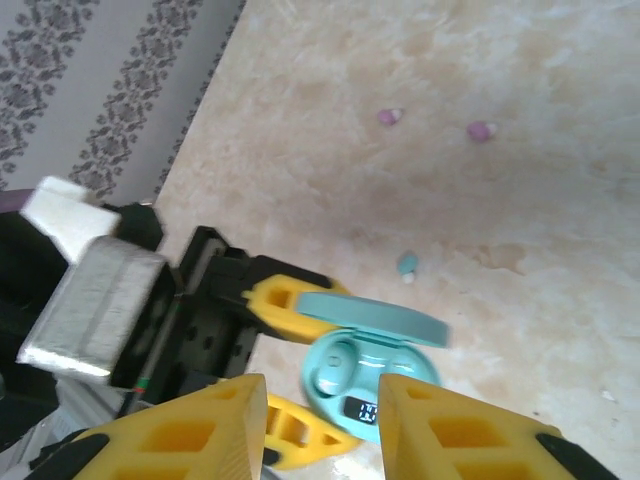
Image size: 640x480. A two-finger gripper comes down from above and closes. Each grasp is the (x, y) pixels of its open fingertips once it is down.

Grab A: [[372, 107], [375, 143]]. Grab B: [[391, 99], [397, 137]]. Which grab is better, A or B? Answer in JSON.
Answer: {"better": "B", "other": "slips"}

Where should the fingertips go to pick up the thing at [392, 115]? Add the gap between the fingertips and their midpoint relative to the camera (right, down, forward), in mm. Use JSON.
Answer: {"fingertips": [[389, 107], [391, 132]], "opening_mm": 35, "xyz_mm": [80, -143, 450]}

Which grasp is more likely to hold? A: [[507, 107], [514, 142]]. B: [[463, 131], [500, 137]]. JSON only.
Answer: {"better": "B", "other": "misses"}

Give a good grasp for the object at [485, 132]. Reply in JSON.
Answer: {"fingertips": [[478, 150], [485, 117]]}

